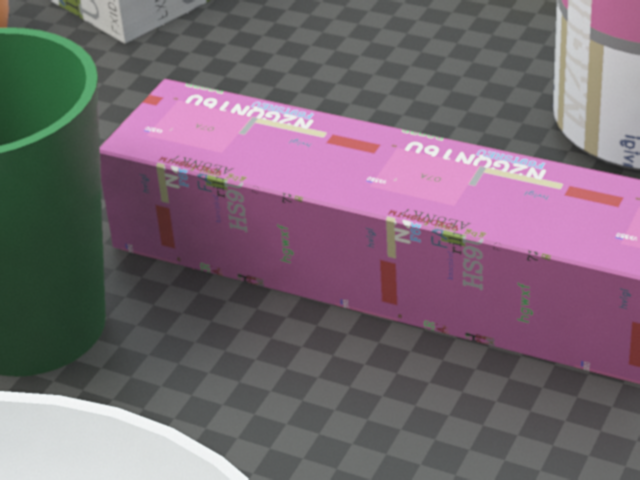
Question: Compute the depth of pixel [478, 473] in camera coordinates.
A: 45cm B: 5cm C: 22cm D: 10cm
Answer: A: 45cm

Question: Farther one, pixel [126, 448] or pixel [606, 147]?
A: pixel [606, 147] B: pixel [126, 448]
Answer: A: pixel [606, 147]

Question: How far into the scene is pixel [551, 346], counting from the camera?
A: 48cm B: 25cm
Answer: A: 48cm

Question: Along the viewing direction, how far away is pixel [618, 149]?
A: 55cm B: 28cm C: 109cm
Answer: A: 55cm

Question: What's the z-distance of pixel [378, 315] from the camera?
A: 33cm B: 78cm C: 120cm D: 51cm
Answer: D: 51cm

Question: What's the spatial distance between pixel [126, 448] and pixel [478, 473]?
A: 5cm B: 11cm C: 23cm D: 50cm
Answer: B: 11cm

